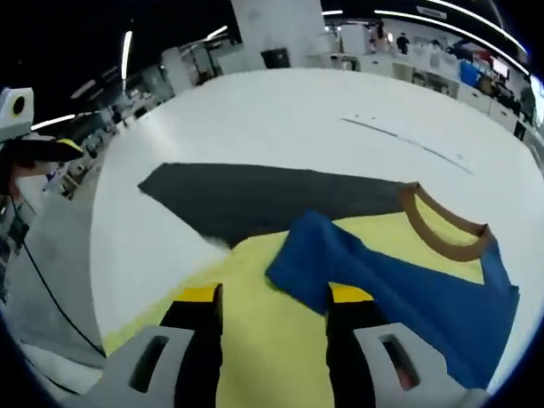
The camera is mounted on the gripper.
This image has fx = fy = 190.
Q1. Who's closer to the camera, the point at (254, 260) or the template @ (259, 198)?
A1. point at (254, 260)

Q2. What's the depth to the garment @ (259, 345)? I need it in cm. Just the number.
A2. 12.0

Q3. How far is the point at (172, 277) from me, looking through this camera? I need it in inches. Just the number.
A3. 7.0

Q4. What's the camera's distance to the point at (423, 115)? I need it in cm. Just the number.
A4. 31.5

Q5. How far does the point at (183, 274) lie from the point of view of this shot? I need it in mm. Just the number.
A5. 180

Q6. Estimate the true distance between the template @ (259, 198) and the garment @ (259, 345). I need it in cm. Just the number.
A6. 16.4

